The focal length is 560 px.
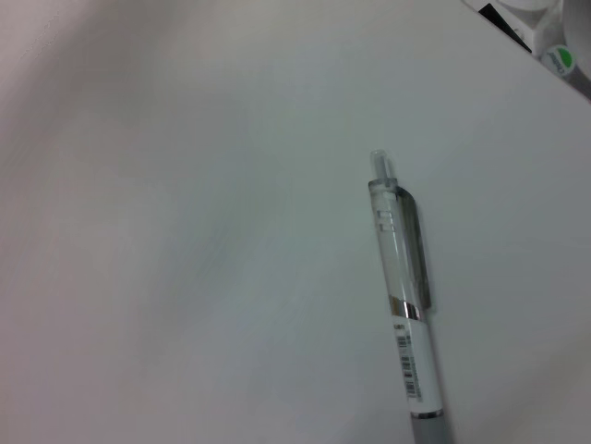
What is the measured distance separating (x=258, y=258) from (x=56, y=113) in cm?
10.7

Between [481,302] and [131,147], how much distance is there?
0.149 m

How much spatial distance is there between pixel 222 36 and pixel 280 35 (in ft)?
0.079

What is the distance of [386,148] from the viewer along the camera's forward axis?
21.3 cm

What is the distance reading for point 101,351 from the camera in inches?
8.93

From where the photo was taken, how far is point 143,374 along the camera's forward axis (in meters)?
0.223

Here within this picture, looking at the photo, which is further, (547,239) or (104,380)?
(104,380)

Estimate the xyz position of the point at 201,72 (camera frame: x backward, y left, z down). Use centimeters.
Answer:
(-22.8, 3.5, -6.1)

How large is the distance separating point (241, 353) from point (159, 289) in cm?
4.2

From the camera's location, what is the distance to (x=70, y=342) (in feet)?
0.752

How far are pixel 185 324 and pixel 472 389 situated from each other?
0.359ft

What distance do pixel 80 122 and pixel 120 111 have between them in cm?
1.8

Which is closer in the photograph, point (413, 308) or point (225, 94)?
point (413, 308)

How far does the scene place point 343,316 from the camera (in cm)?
21.0

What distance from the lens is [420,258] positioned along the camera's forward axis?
20.4 centimetres

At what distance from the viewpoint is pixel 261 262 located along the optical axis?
217mm

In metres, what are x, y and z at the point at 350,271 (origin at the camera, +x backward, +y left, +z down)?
(-0.211, -0.023, 0.018)

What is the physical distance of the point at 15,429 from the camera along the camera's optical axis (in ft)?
0.756

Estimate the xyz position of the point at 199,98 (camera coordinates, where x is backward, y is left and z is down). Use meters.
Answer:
(-0.228, 0.036, -0.051)

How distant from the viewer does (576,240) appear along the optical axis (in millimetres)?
199

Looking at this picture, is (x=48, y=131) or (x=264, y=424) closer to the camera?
(x=264, y=424)
